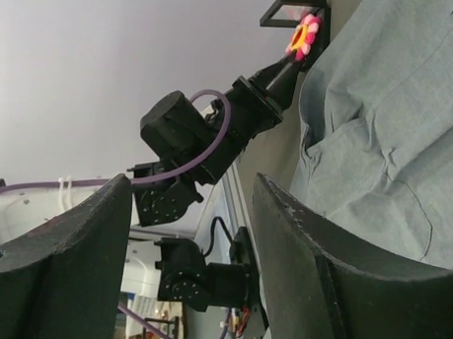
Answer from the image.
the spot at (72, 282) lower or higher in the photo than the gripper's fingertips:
Lower
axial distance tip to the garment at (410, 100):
6.0 in
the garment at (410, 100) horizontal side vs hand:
Right
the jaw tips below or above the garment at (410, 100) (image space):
Below
